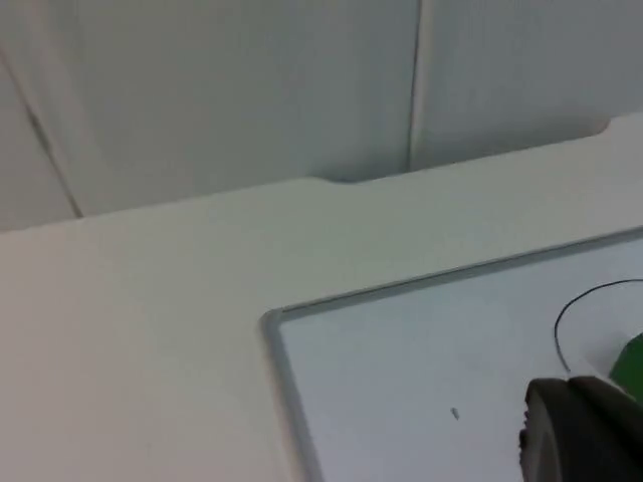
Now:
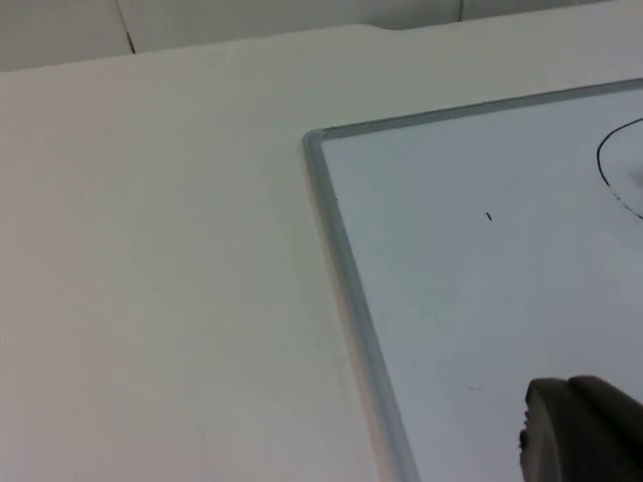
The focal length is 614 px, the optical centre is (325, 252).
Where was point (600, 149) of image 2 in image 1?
[558, 322]
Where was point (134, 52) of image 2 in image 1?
[76, 216]
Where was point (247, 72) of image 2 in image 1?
[199, 240]
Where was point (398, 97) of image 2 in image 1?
[352, 266]
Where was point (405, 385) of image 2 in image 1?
out of view
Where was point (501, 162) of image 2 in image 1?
[459, 344]
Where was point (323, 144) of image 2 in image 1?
[281, 326]
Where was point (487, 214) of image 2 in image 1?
[449, 410]
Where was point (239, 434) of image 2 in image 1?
out of view
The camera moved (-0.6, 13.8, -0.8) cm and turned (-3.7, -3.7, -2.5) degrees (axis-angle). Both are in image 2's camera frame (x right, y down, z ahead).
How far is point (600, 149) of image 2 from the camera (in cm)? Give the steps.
In image 1: (558, 322)
Lens distortion: small
With the camera's turn undone = (558, 322) rotated by (3.7, 3.7, 2.5) degrees = (601, 295)
Parallax in y = 295 - 149 = 146 px
Pixels from centre = 295 - 252 = 43 px
Depth = (focal length * move down - pixels from centre * move ahead) / parallax = (614 * 13.8 - 43 * (-0.8)) / 146 = (8473.2 - (-34.4)) / 146 = 8507.6 / 146 = 58.3 cm
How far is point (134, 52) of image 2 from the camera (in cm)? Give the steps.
In image 1: (76, 216)
Lens distortion: small
With the camera's turn undone = (76, 216) rotated by (3.7, 3.7, 2.5) degrees = (122, 168)
Parallax in y = 168 - 52 = 116 px
Pixels from centre = 168 - 252 = -84 px
Depth = (focal length * move down - pixels from centre * move ahead) / parallax = (614 * 13.8 - (-84) * (-0.8)) / 116 = (8473.2 - 67.2) / 116 = 8406 / 116 = 72.5 cm
